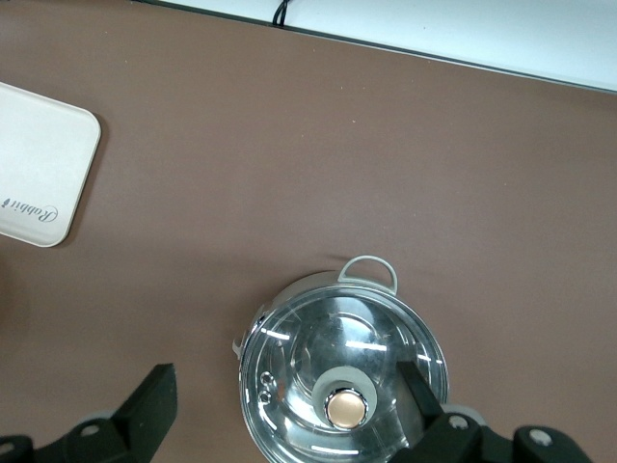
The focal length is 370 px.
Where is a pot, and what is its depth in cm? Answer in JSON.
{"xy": [320, 351], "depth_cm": 53.7}
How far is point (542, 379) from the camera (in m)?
0.56
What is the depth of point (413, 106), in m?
0.57
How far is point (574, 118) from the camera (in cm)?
56.6
